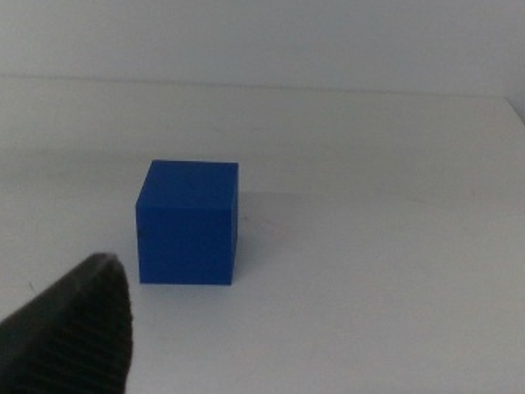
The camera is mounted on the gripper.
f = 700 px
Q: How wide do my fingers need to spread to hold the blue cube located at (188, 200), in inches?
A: about 2.0 inches
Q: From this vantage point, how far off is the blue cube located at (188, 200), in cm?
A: about 37.7 centimeters
